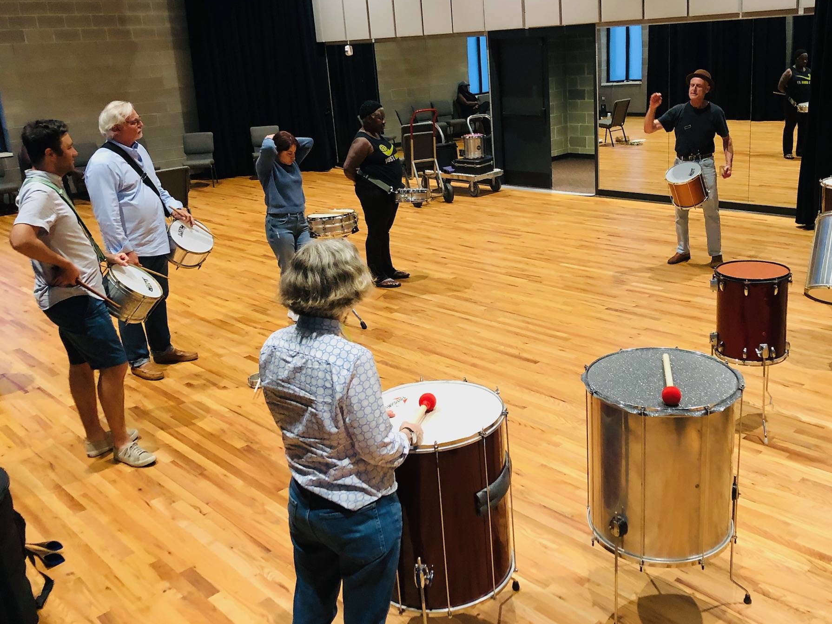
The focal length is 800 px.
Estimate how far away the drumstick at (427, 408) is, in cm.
239.3
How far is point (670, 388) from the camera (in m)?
2.256
